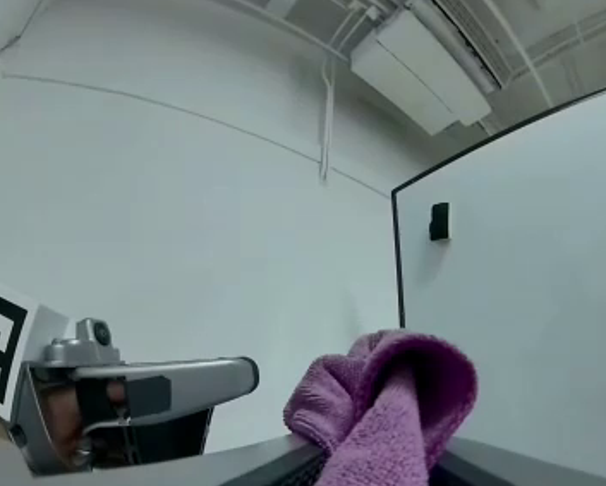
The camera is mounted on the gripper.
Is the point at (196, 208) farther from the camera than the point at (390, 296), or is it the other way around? I'd go with the point at (390, 296).
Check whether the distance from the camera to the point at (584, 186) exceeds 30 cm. yes
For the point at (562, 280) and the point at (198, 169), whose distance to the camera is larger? The point at (198, 169) is the more distant one.
